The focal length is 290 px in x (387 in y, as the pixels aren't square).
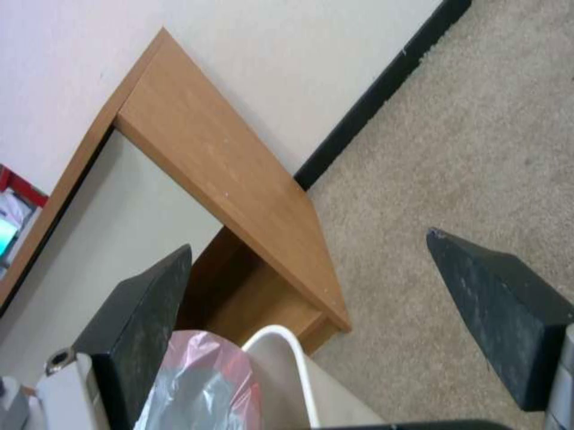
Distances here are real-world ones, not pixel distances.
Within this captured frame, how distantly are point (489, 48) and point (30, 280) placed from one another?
835 millimetres

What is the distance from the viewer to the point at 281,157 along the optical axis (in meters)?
0.76

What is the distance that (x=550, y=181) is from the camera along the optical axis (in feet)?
1.35

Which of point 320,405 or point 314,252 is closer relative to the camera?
point 320,405

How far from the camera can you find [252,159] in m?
0.57

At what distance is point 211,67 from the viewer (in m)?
0.63

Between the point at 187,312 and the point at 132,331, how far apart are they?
0.76m

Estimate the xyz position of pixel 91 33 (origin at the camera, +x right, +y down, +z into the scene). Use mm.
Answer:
(-381, -266, 556)

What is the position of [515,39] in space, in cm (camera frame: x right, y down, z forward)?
(43.9, -25.7, 55.7)

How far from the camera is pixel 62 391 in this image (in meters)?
0.06

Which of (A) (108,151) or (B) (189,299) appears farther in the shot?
(B) (189,299)

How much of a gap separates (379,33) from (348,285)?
44.3 cm

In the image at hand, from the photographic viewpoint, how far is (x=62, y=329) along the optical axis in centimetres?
41.2

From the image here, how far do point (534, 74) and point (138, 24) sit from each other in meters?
0.73

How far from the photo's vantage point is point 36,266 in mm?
353

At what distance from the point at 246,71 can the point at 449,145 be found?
1.434 feet

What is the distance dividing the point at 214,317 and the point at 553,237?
0.67 m

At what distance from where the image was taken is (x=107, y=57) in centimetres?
57.9

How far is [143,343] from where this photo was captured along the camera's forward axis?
8.7 centimetres

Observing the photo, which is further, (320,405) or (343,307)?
(343,307)

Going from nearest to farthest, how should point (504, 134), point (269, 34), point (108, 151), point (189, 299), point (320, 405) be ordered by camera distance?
point (320, 405)
point (108, 151)
point (504, 134)
point (269, 34)
point (189, 299)

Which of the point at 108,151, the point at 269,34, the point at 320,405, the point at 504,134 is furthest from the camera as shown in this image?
the point at 269,34

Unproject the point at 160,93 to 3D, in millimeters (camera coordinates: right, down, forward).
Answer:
(-175, -126, 397)
